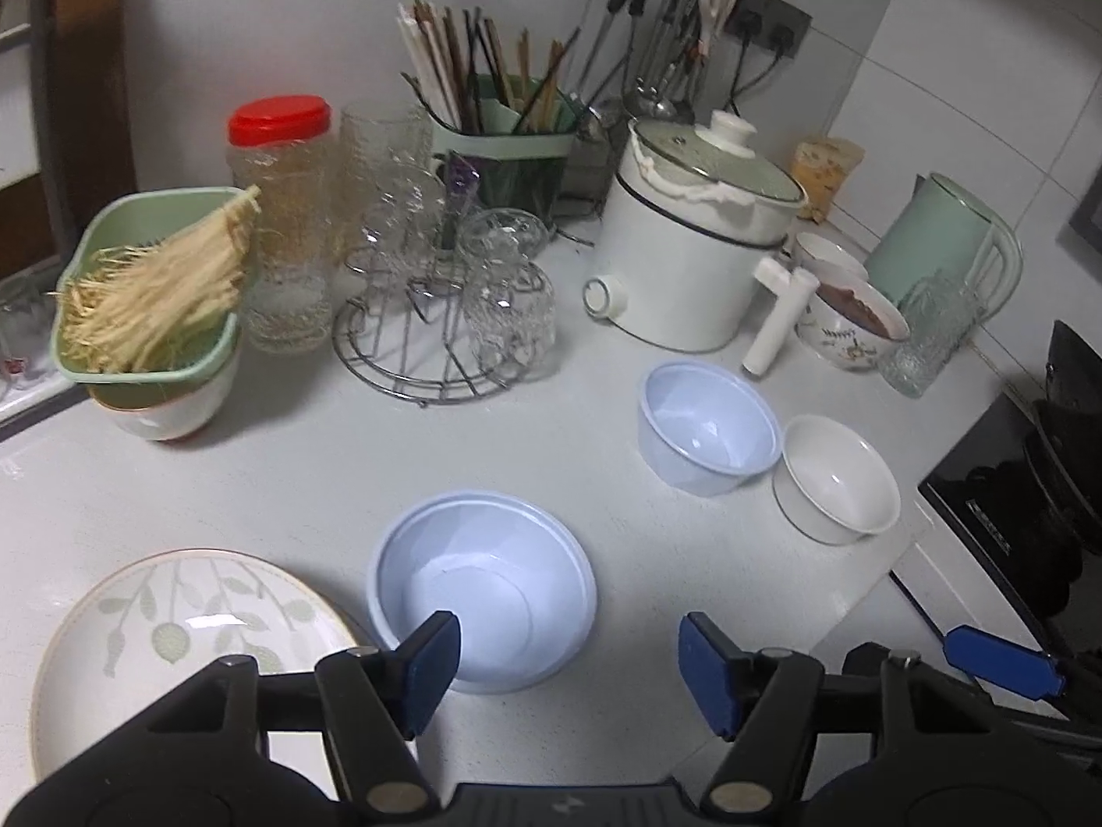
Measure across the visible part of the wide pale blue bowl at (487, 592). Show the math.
Actual size ~ 12.3 cm
Edge pixels: (389, 527), (577, 653)
Size in the image = sqrt((577 - 389)**2 + (653 - 527)**2) = 226 px
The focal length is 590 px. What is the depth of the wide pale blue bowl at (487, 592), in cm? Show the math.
Depth = focal length * actual size / size in the image = 590 * 12.3 / 226 = 32.1 cm
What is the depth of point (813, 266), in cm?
63.0
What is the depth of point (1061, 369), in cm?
48.5
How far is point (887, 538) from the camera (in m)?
0.46
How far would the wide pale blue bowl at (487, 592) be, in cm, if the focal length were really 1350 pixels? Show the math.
Depth = focal length * actual size / size in the image = 1350 * 12.3 / 226 = 73.5 cm
